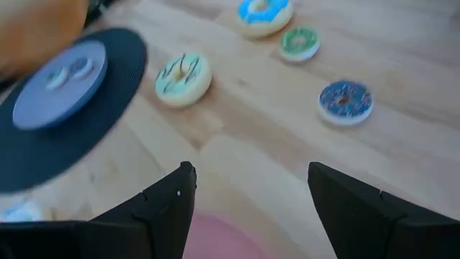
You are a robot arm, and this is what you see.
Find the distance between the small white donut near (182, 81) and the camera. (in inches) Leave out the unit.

11.8

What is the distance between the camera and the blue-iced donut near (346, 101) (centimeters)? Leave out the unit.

22.2

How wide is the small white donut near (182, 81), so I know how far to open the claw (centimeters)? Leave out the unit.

7.8

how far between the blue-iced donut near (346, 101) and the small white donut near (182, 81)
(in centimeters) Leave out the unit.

19.1

